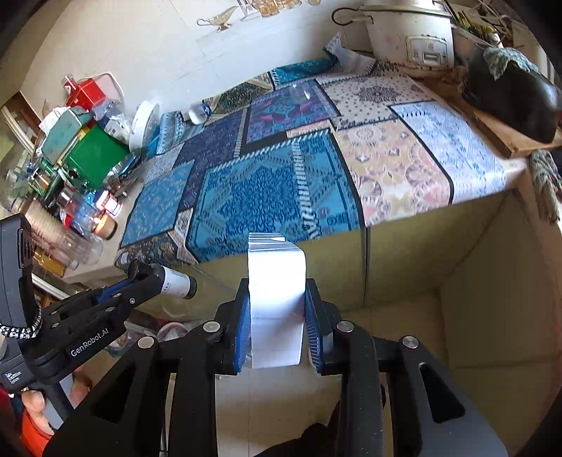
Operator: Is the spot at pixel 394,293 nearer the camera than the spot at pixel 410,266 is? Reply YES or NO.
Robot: NO
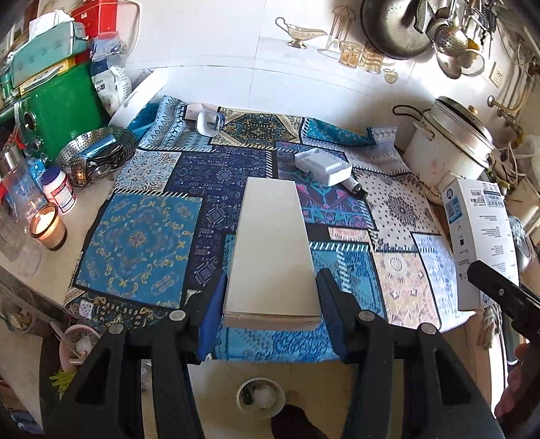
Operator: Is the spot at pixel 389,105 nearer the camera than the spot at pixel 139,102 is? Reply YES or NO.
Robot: NO
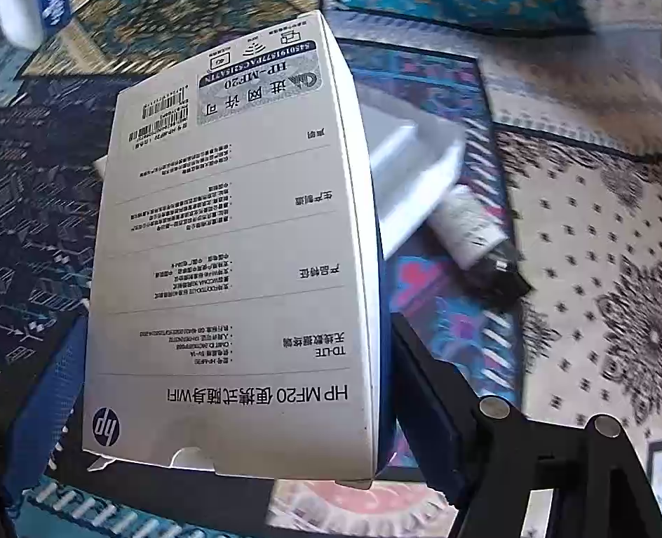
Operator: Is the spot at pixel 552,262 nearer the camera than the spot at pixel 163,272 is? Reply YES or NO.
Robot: NO
